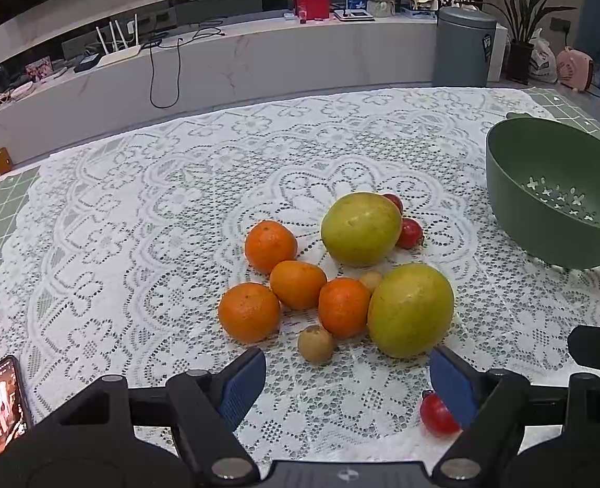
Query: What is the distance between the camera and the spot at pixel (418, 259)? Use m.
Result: 0.348
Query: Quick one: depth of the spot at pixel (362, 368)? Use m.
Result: 0.275
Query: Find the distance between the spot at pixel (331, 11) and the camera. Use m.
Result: 1.583
